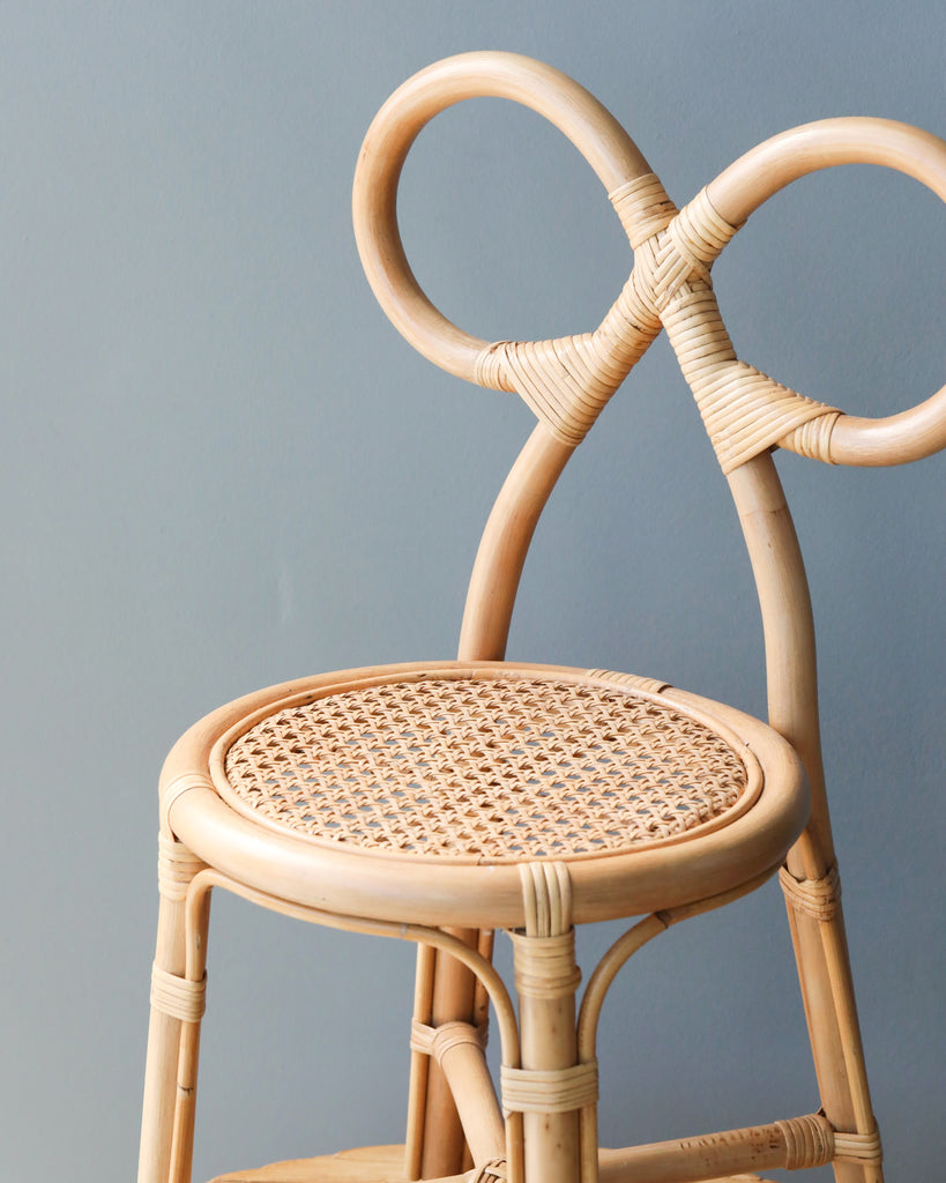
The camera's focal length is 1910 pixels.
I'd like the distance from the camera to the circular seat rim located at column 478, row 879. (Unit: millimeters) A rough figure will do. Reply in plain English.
Judging by eye, the circular seat rim located at column 478, row 879 is 930 mm from the camera.
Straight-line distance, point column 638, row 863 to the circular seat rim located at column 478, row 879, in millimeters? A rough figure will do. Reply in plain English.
Between point column 638, row 863 and the circular seat rim located at column 478, row 879, the distance is 81 mm.
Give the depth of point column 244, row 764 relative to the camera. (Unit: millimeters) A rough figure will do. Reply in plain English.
Point column 244, row 764 is at a depth of 1075 mm.
